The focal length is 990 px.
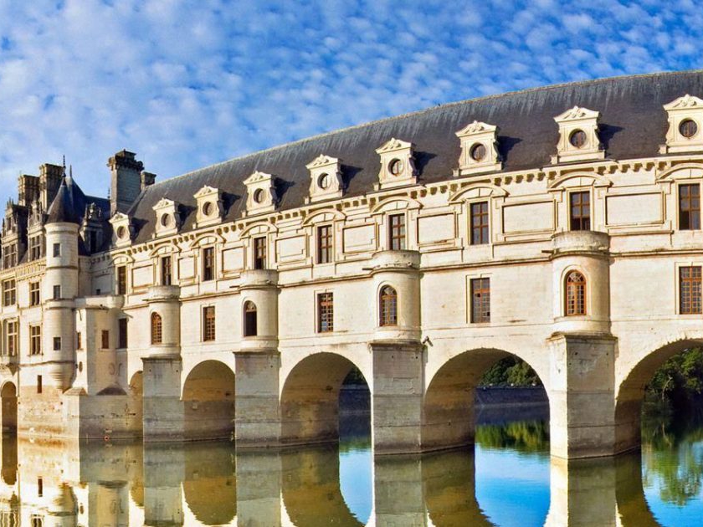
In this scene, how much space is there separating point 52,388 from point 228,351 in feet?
42.2

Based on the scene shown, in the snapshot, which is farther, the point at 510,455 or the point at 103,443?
the point at 103,443

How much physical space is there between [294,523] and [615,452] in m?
11.4

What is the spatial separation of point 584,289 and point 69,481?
1699 centimetres

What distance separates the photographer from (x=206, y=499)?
85.9 ft

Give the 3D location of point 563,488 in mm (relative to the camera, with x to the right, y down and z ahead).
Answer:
(5416, 5735, 25003)

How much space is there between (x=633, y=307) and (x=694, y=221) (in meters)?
3.11

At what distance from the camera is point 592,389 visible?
2850 cm

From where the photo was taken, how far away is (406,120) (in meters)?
37.4

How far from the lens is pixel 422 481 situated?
2732 cm

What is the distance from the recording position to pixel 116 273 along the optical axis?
45822 millimetres

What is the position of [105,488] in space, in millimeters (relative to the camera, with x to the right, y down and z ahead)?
(-7209, 6606, 29351)

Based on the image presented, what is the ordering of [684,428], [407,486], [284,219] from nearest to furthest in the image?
1. [407,486]
2. [284,219]
3. [684,428]

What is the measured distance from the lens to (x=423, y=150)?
35.1 meters

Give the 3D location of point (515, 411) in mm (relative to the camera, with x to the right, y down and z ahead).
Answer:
(11009, 9880, 65668)

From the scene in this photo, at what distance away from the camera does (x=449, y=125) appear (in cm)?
3545

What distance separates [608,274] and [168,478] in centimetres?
1490

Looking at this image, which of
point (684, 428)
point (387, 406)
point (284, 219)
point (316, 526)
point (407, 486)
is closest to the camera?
point (316, 526)

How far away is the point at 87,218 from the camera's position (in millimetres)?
48375

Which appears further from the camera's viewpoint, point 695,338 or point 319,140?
point 319,140

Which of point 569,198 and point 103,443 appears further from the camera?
point 103,443

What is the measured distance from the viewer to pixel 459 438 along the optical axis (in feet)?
112

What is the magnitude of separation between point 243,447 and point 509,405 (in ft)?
111
